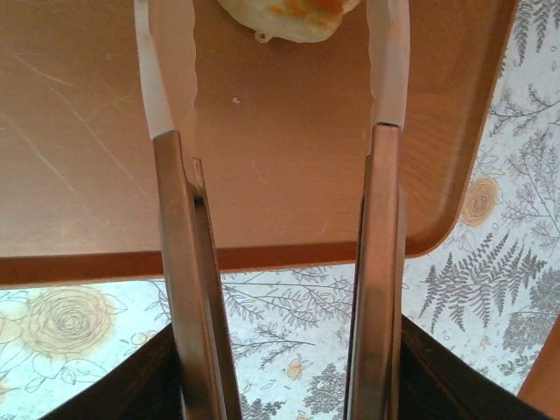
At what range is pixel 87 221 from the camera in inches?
6.32

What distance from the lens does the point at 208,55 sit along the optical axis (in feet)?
0.52

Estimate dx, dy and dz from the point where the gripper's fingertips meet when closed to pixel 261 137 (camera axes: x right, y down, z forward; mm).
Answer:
(-13, -72, 84)

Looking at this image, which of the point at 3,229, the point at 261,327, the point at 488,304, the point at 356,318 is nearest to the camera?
the point at 356,318

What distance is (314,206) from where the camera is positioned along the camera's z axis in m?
0.21

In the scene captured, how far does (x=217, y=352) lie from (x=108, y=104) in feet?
0.41

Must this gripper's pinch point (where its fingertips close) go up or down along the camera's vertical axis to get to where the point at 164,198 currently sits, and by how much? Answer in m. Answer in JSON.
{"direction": "up", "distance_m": 0.035}

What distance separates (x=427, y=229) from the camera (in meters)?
0.25

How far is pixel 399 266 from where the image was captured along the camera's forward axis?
0.07m

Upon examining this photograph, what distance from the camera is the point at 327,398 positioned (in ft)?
0.89

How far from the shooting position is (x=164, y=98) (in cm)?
7.8

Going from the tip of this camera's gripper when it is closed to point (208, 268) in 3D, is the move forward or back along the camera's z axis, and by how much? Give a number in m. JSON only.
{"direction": "back", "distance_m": 0.021}

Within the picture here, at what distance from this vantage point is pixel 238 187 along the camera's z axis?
0.18 m

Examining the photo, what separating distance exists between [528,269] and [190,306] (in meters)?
0.36

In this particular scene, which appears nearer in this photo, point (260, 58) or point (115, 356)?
point (260, 58)

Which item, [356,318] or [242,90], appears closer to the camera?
[356,318]

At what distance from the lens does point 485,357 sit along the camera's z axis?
0.35m

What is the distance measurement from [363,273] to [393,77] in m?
0.05

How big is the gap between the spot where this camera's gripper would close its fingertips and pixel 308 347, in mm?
165

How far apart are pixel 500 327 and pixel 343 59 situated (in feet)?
1.02

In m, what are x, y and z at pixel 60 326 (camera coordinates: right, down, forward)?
(-0.114, 0.059, 0.175)

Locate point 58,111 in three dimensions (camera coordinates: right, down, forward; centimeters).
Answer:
(-9.4, -4.3, 14.2)

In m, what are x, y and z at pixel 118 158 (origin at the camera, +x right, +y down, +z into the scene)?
(-0.075, -0.025, 0.157)

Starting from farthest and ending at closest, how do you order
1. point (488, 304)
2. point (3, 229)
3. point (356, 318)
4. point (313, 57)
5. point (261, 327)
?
point (488, 304), point (261, 327), point (313, 57), point (3, 229), point (356, 318)

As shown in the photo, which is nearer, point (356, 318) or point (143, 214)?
point (356, 318)

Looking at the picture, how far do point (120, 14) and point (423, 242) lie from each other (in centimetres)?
22.4

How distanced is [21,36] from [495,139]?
0.29 meters
